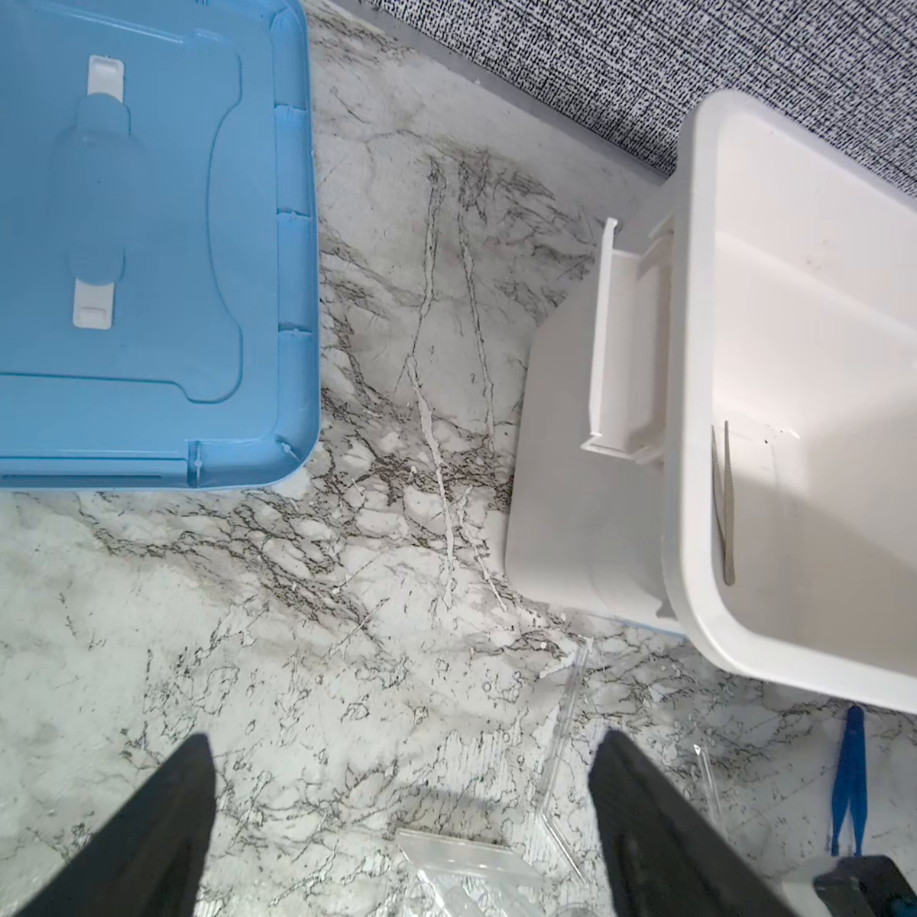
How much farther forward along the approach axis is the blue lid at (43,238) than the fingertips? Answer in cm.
24.6 centimetres
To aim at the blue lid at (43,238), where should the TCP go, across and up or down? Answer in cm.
Left: 19.3 centimetres; up: 6.9 centimetres
